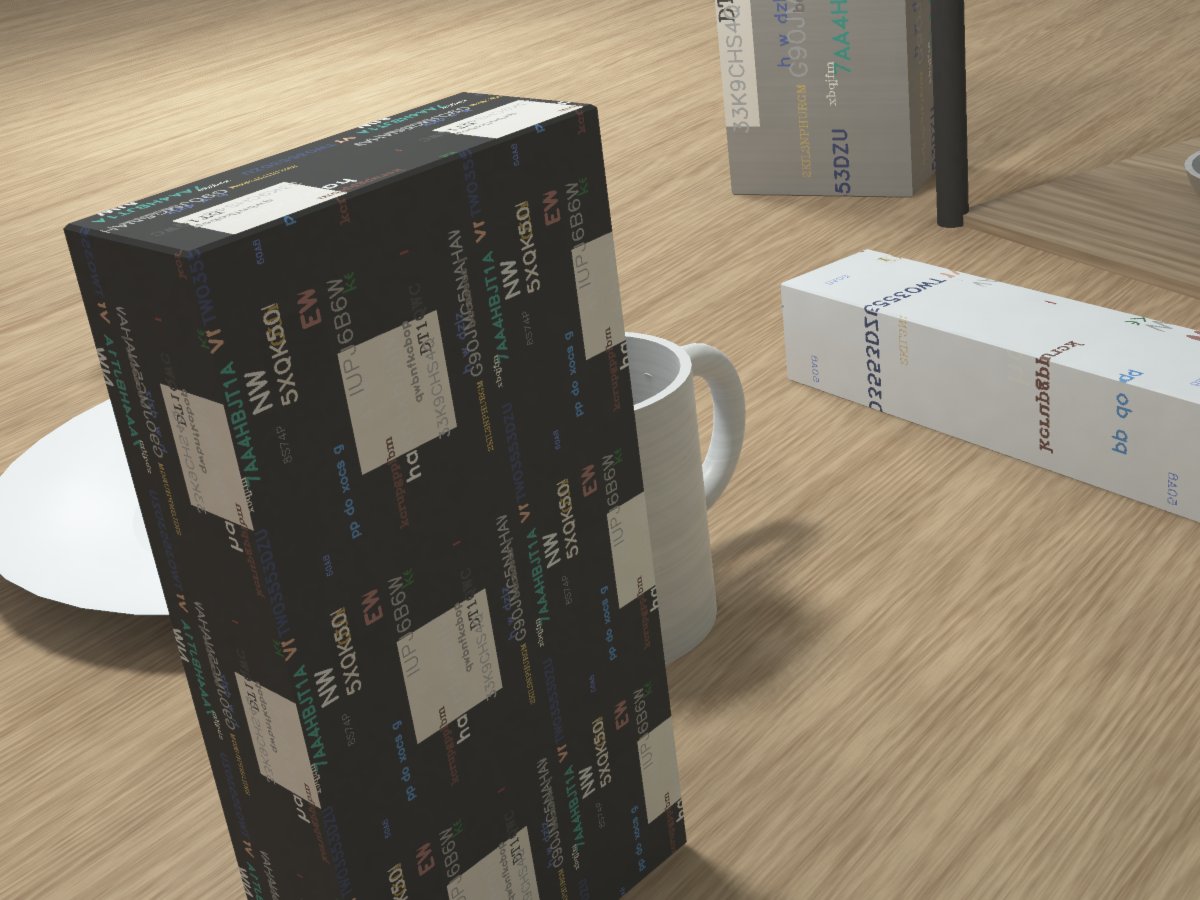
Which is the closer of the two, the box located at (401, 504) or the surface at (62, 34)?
box located at (401, 504)
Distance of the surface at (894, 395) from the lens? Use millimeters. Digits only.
568
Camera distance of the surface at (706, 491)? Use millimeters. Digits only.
488
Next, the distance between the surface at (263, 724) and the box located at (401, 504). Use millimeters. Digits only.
48
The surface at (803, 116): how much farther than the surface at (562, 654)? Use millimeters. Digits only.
484
